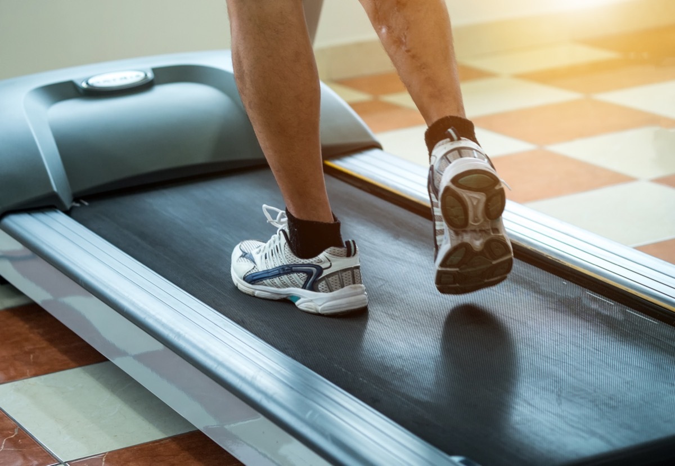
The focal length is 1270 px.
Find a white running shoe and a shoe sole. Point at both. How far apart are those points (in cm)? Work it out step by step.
White running shoe: at (467, 218), depth ≈ 208.8 cm
Shoe sole: at (311, 298), depth ≈ 225.6 cm
Difference across the image ≈ 29.5 cm
Depth difference = 225.6 - 208.8 = 16.8 cm
Total distance = √(difference across the image² + depth difference²) = √(29.5² + 16.8²) = 33.9 cm
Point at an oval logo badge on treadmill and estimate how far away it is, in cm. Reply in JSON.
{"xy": [117, 80], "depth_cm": 321.7}
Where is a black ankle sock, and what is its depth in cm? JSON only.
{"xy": [311, 236], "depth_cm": 224.9}
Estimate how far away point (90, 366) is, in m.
2.477
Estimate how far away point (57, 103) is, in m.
3.141
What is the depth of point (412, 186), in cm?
289.8
